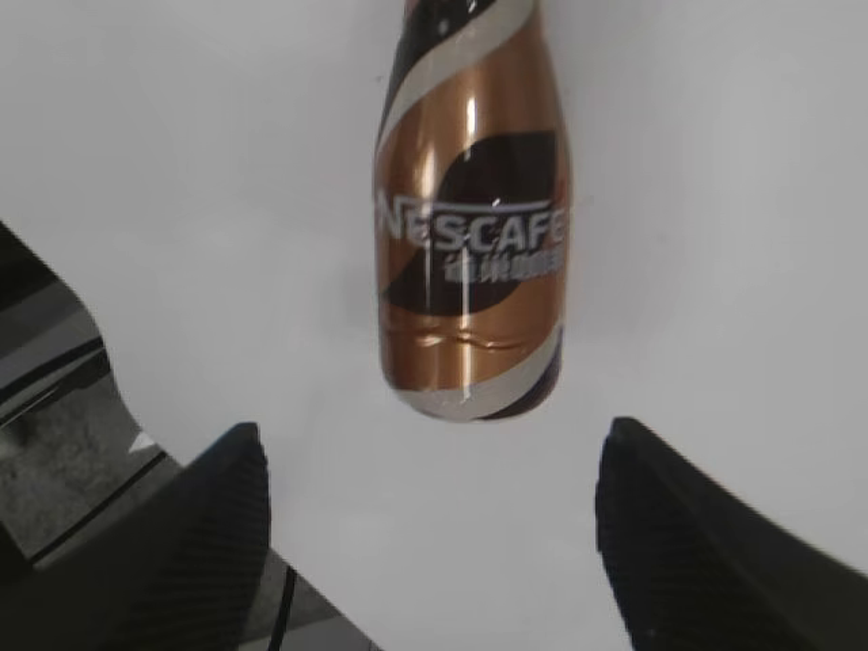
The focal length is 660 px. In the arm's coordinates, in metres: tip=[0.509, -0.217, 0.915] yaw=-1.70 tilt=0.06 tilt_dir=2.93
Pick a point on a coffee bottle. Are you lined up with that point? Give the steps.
Coffee bottle: pixel (471, 217)
Spot straight below the gripper: (427, 283)
Gap right in the picture: about 0.011 m
Gap up in the picture: about 0.019 m
Picture right, in the arm's axes = (cos(yaw), sin(yaw)) = (cos(-1.70), sin(-1.70)) = (-0.129, -0.992)
Picture up, in the arm's axes = (-sin(yaw), cos(yaw)) = (0.992, -0.129)
Move = gap right * picture right + gap up * picture up = 0.011 * (-0.129, -0.992) + 0.019 * (0.992, -0.129) = (0.017, -0.013) m
Target = tip + move = (0.509, -0.217) + (0.017, -0.013) = (0.526, -0.230) m
Distance to move = sqrt(0.017^2 + (-0.013)^2) = 0.021 m
Lined up (within 0.02 m)? 0.021 >= 0.02, so no
